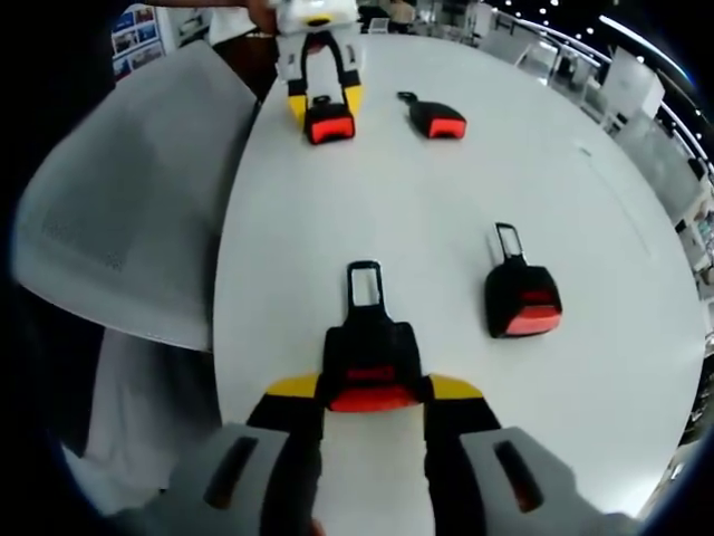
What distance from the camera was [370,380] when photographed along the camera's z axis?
4.04 inches

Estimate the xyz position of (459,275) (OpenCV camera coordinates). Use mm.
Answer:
(64, 2, 152)

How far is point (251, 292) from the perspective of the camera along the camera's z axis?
0.15m

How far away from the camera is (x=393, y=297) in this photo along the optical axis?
0.15 meters

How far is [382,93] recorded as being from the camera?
30.0 cm

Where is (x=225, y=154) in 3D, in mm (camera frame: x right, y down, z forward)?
(-180, -152, 238)

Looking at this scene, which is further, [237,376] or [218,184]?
[218,184]

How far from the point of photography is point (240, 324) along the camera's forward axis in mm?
139

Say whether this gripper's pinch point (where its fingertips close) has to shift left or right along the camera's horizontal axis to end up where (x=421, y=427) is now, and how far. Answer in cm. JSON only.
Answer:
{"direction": "right", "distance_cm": 2.8}

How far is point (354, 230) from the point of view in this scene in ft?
0.56

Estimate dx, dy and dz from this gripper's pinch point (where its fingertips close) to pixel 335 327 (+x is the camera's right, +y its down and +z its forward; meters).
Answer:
(-0.021, -0.031, 0.003)

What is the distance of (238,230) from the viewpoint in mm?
174

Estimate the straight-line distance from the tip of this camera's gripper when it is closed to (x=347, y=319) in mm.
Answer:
38

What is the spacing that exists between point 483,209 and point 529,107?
0.45 meters

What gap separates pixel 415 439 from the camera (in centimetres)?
10.7

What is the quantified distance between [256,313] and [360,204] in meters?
0.11

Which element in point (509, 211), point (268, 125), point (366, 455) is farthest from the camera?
point (268, 125)

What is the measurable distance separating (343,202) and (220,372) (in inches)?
6.14

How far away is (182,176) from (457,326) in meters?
0.26

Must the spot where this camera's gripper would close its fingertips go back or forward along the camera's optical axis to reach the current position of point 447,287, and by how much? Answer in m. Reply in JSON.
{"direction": "forward", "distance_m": 0.023}

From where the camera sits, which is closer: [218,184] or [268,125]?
[218,184]

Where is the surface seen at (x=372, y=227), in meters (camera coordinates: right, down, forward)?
(0.005, -0.033, 0.171)

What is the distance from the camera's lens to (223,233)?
173mm

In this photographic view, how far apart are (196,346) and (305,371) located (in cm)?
8.8

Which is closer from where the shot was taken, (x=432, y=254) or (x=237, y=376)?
(x=237, y=376)

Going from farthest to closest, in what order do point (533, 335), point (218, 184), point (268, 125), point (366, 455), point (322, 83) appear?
point (322, 83) > point (268, 125) > point (218, 184) > point (533, 335) > point (366, 455)

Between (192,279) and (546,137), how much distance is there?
52.1 cm
